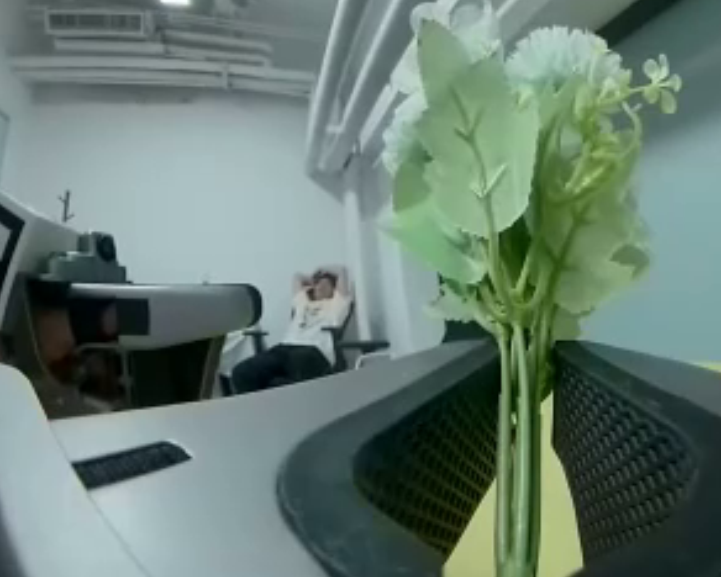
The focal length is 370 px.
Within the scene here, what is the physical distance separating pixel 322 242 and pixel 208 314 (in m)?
3.223

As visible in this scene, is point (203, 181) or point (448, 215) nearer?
point (448, 215)

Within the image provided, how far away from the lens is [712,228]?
0.718m

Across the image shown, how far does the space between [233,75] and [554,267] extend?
3.588m

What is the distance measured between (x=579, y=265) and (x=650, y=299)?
127.7 centimetres

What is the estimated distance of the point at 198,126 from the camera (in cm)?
327.0

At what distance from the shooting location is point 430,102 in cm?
9.7

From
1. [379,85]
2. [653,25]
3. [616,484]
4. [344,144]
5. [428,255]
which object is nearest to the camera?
[616,484]

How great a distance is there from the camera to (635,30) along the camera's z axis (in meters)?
0.764

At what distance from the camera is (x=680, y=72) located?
66.5cm

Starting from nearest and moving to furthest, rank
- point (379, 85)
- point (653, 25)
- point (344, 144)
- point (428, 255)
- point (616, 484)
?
point (616, 484) < point (428, 255) < point (653, 25) < point (379, 85) < point (344, 144)

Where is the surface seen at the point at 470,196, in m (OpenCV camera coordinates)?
(0.028, -0.024, 0.095)

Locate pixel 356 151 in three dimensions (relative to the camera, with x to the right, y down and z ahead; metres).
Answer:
(-0.078, -1.104, 3.072)

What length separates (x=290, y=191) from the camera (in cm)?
338.7

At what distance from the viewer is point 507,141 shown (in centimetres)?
8.6

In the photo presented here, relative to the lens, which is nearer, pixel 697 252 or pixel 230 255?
pixel 697 252

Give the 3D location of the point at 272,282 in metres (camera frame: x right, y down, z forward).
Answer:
(-0.713, -0.037, 3.348)

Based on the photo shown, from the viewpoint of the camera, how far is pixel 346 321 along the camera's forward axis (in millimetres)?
3157

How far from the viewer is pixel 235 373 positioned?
2505 mm

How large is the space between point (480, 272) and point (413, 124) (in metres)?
0.047

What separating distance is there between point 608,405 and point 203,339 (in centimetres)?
21.0

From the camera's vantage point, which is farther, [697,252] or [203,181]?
[203,181]

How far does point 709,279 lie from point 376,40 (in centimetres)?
159.5
